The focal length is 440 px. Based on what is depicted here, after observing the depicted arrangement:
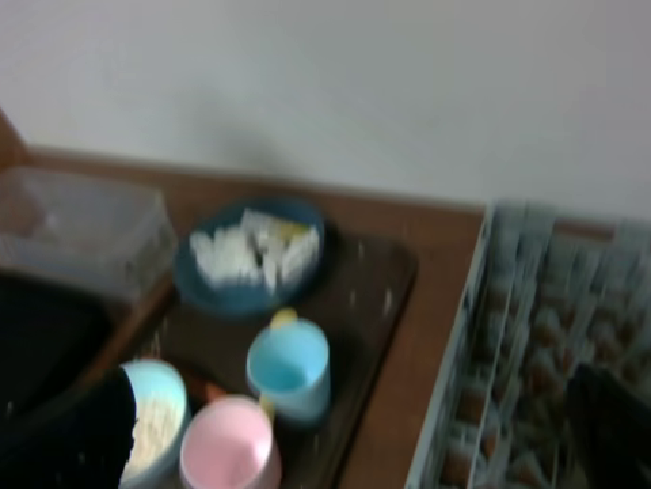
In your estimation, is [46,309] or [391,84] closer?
[391,84]

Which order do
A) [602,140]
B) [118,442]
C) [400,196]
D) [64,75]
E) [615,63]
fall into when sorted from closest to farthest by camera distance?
1. [118,442]
2. [615,63]
3. [602,140]
4. [400,196]
5. [64,75]

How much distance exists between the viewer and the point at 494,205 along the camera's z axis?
48.6cm

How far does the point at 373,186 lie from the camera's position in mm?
673

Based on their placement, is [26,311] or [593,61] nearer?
[593,61]

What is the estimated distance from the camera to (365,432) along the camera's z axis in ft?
1.426

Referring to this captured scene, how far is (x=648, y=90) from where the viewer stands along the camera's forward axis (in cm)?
43.5

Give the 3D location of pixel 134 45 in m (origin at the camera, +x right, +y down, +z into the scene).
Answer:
(-0.285, -0.298, 0.664)

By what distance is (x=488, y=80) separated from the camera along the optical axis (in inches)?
19.45

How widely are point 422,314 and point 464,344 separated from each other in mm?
105

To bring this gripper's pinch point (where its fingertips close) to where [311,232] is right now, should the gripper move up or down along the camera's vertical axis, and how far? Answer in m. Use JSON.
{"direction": "up", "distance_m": 0.049}

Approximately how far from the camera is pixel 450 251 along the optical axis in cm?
57.8

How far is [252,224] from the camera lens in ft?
2.038

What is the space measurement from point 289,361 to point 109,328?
269mm

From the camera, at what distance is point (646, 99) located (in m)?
0.442

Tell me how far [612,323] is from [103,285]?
2.007 feet

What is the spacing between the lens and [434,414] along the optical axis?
0.339 meters

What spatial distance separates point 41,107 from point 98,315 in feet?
1.775

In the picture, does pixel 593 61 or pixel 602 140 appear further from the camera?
pixel 602 140

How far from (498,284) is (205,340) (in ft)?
1.179

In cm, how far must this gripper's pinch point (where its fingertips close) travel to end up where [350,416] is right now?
37.8

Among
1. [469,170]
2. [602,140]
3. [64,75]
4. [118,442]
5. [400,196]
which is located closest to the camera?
[118,442]

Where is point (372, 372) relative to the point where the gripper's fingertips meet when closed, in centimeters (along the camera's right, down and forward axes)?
(4.7, 10.3, 37.6)

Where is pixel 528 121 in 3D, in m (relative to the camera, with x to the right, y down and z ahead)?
(0.240, -0.145, 0.508)

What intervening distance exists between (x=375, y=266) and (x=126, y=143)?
1.821 ft

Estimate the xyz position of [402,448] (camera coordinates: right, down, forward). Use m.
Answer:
(0.074, 0.196, 0.419)

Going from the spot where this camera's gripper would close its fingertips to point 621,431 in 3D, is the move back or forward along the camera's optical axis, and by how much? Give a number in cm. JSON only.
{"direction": "back", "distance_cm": 2.3}
